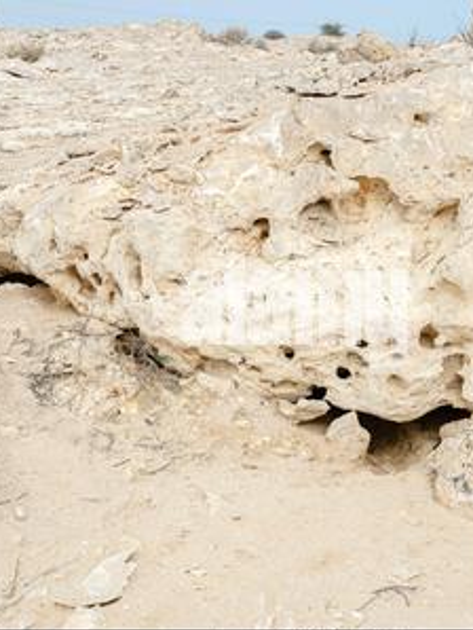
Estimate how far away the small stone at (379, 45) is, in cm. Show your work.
Endpoints: (356, 36), (396, 56)
True size ≈ 34.5 cm
Apparent size = √((396 − 356)² + (56 − 36)²) = 45 px
Focal length ≈ 870 px
Depth = focal length × true size ÷ apparent size = 870 × 34.5 ÷ 45 = 667.0 cm
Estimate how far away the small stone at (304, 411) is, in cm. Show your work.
Endpoints: (278, 411), (330, 408)
True size ≈ 25.1 cm
Apparent size = √((330 − 278)² + (411 − 408)²) = 52 px
Depth = focal length × true size ÷ apparent size = 870 × 25.1 ÷ 52 = 419.9 cm
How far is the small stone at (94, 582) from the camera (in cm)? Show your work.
Endpoints: (61, 606), (135, 550)
True size ≈ 33.6 cm
Apparent size = √((135 − 61)² + (606 − 550)²) = 93 px
Depth = focal length × true size ÷ apparent size = 870 × 33.6 ÷ 93 = 314.3 cm
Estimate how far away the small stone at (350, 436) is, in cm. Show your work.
Endpoints: (350, 411), (350, 460)
True size ≈ 22.9 cm
Apparent size = 460 − 411 = 49 px
Depth = focal length × true size ÷ apparent size = 870 × 22.9 ÷ 49 = 406.6 cm
